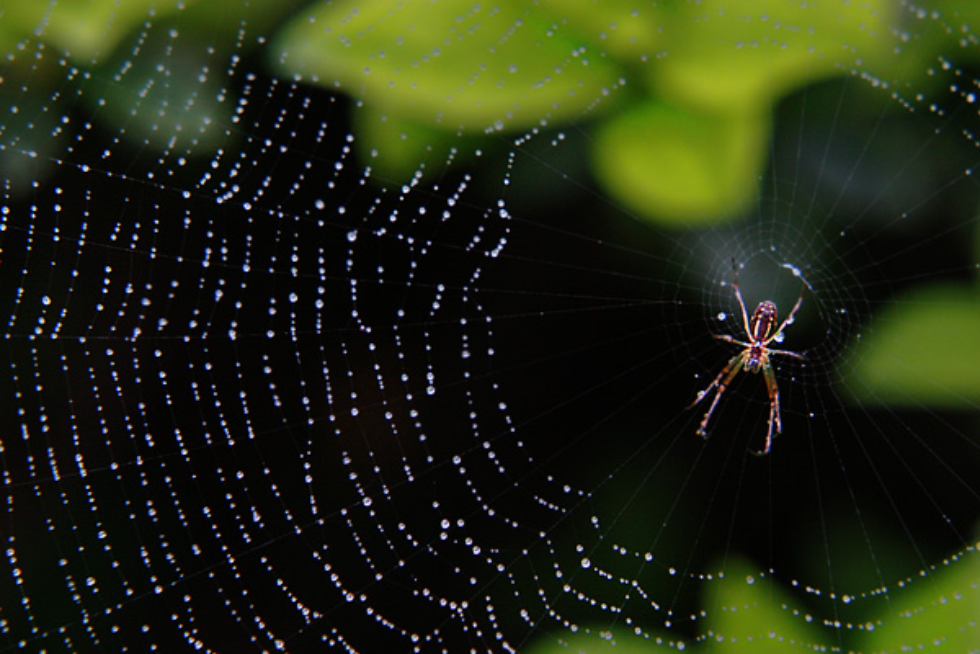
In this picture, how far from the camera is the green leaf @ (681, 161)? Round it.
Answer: 7 inches
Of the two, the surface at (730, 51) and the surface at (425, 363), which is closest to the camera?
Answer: the surface at (730, 51)
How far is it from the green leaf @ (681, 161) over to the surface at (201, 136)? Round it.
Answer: 3 inches
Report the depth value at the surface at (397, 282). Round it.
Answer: 9 inches
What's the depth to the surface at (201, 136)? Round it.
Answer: 8 inches
